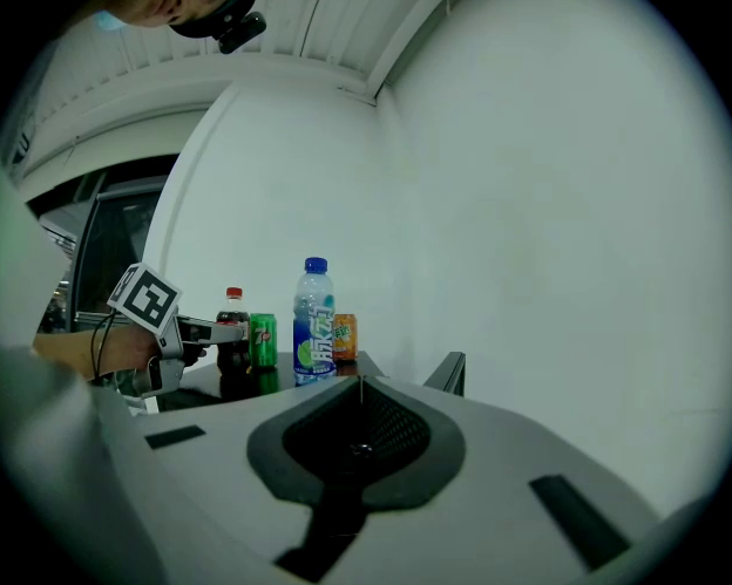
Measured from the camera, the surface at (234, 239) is 54.0 cm away.
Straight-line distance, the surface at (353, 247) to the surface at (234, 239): 46.3 cm.
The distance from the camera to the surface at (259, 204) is 58.8 cm.
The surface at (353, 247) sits 71.8 cm from the camera.
